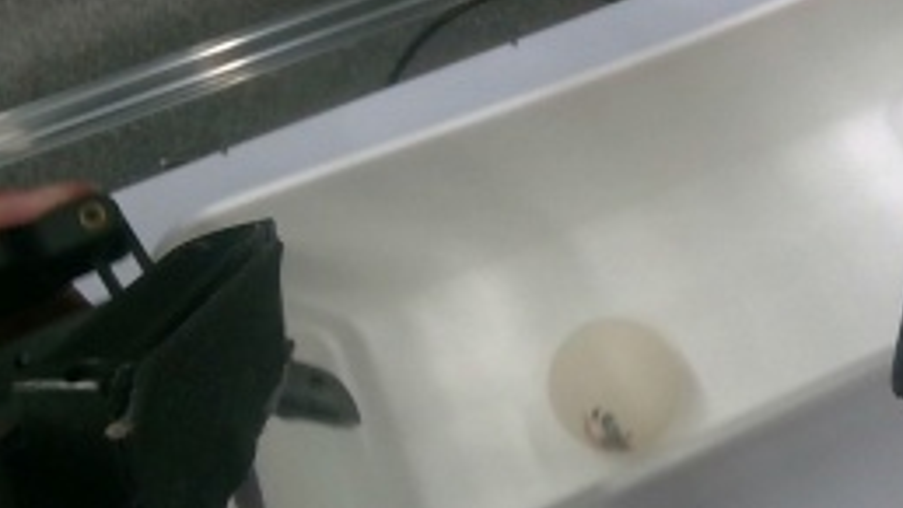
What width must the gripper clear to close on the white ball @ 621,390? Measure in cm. Somewhere near 4.5 cm.
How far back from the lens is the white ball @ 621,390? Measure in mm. The camera is 255 mm from the white ball @ 621,390.
